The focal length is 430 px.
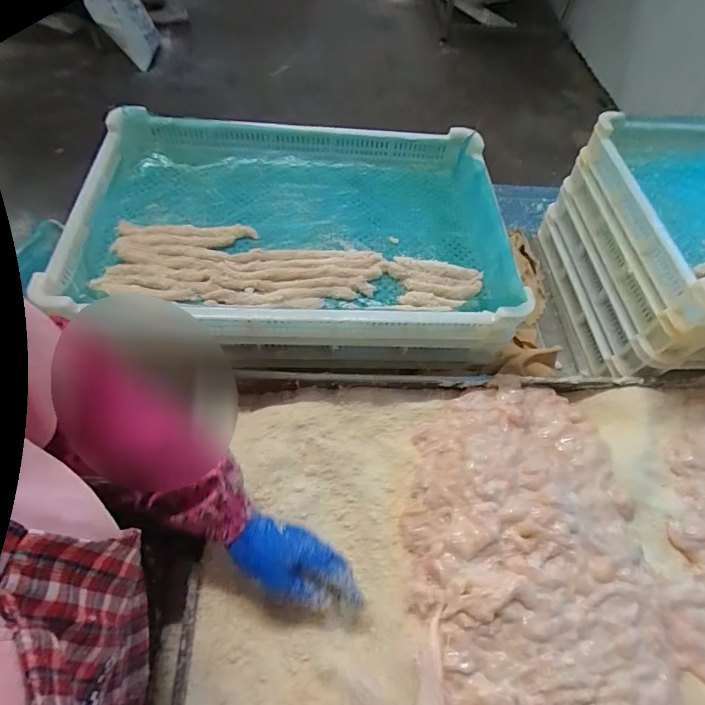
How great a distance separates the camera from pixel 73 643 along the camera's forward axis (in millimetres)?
263

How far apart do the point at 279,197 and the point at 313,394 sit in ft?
1.060

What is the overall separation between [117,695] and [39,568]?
21.4 cm

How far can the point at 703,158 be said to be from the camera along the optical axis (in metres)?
0.715

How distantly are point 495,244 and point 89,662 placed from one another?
62.3 cm

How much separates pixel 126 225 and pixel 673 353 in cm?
76.7

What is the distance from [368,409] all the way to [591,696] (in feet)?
1.210

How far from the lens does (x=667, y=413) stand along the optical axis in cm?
59.8

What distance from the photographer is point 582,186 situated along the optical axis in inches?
28.33

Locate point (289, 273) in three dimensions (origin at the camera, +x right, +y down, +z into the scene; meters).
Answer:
(-0.085, -0.106, 0.579)

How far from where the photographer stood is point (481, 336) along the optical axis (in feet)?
1.874

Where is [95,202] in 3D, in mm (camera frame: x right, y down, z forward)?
(-384, -224, 642)

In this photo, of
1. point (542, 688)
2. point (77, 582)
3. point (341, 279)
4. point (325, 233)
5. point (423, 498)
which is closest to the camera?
point (77, 582)

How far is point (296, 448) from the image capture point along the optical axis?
549mm

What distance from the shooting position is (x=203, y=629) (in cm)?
42.4

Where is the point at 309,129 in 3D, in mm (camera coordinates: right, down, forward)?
(-70, -368, 709)

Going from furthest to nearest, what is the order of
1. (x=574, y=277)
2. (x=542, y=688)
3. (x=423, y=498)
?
(x=574, y=277) → (x=423, y=498) → (x=542, y=688)

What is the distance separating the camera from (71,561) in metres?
0.258

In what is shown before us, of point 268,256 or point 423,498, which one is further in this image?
point 268,256

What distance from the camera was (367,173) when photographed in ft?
2.366

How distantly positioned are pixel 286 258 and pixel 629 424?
517 mm

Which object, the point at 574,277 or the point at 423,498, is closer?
the point at 423,498

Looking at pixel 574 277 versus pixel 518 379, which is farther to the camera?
pixel 574 277
